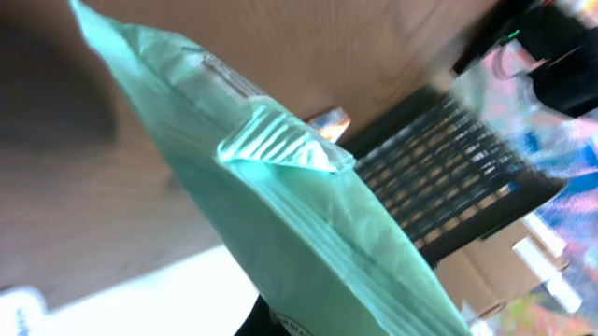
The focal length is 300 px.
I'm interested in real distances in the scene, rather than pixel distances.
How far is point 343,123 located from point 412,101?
295mm

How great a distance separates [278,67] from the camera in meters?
0.205

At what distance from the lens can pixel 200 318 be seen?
669 millimetres

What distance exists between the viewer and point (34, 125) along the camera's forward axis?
128 millimetres

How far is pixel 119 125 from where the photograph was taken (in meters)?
0.160

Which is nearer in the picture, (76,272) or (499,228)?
(76,272)

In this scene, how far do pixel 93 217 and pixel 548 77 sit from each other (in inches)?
21.79

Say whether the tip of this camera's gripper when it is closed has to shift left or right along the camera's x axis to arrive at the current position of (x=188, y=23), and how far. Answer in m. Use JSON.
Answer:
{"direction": "left", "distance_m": 0.046}

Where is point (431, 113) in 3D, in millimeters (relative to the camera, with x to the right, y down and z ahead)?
(254, -100, 568)

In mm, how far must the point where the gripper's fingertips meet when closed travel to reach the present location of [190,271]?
731

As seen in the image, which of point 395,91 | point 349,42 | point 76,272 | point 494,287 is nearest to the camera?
point 349,42

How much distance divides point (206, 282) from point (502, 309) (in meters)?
0.828

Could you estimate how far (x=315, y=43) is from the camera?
0.205 m

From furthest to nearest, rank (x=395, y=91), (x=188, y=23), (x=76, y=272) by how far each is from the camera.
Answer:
(x=395, y=91) > (x=76, y=272) > (x=188, y=23)

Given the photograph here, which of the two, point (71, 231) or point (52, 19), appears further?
point (71, 231)

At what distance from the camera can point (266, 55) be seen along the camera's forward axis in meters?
0.185

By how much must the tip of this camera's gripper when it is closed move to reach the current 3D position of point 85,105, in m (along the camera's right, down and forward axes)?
(-0.094, -0.063, 0.040)

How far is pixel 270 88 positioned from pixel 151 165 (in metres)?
0.103

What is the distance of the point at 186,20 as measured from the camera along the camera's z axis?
0.418 feet

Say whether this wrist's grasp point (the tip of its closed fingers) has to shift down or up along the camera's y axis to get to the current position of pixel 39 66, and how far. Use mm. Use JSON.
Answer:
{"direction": "up", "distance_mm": 71}

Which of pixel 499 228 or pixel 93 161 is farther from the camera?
pixel 499 228

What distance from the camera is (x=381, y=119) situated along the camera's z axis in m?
0.585

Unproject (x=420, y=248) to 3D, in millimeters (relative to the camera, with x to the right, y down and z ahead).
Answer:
(220, 145, 532)

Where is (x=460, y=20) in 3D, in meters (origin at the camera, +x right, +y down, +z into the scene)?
(0.191, -0.171, 0.349)

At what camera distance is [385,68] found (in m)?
0.345

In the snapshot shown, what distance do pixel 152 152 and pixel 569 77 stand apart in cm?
49.4

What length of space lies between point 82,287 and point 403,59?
493 mm
